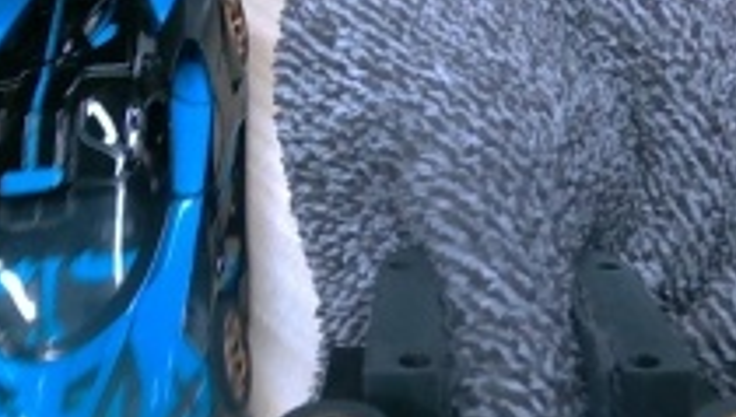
* **the grey cloth at (569, 176) observed depth:** 90 millimeters
* **farther target (the spot at (548, 96), the spot at (243, 397)):** the spot at (243, 397)
* **distance camera to the spot at (562, 40):** 101 millimeters
* **the spot at (548, 131) distance from lens:** 92 millimeters
* **camera proximity the spot at (506, 299) vs the spot at (57, 148):** the spot at (506, 299)
